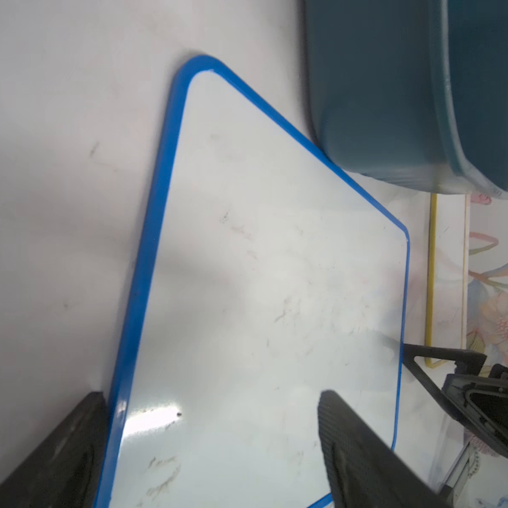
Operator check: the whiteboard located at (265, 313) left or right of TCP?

right

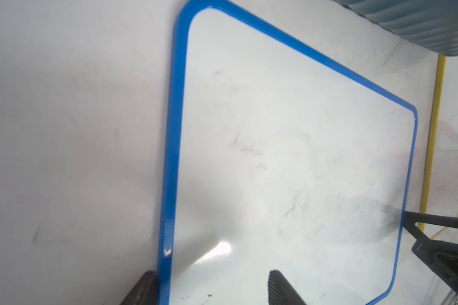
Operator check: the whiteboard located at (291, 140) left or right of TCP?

right

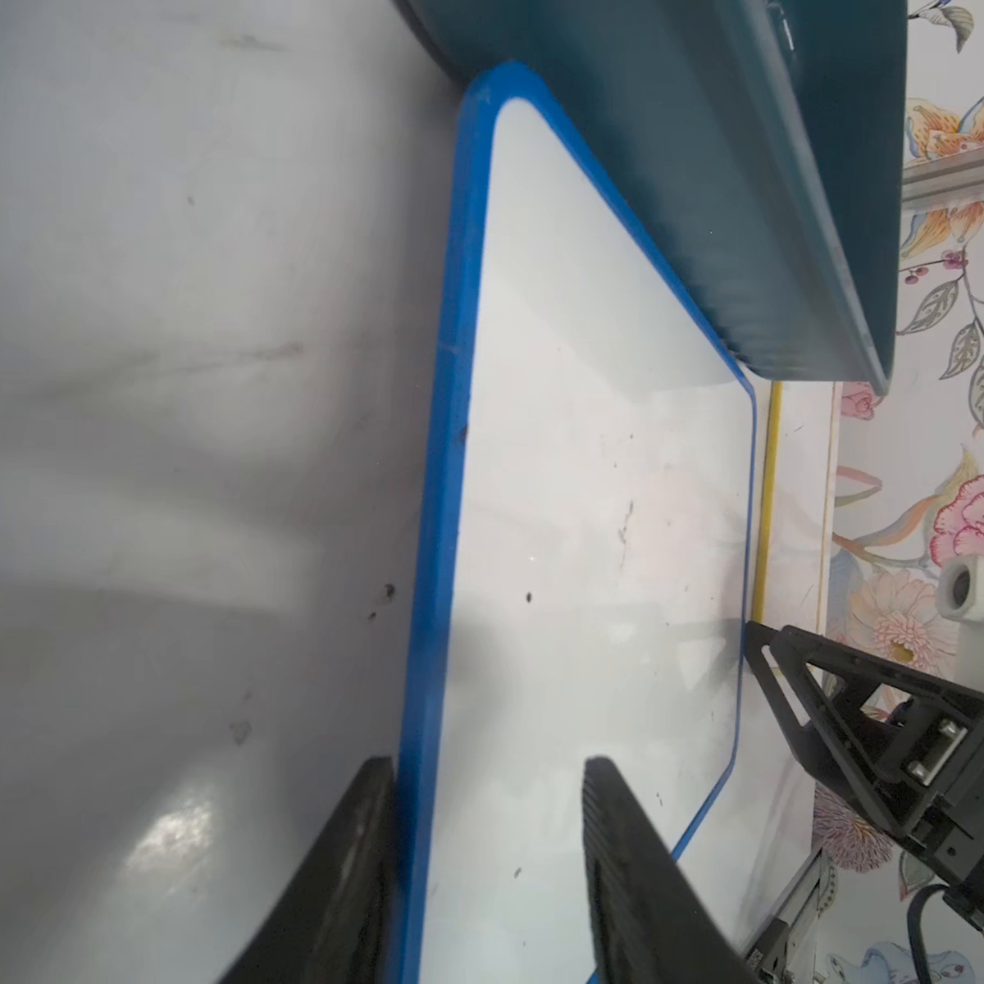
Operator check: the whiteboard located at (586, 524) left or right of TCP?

right

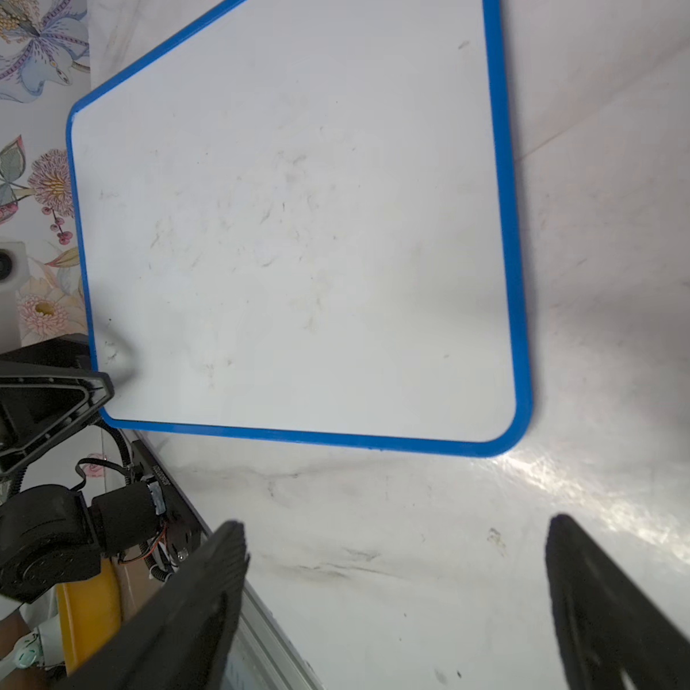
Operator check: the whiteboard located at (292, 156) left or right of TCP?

left

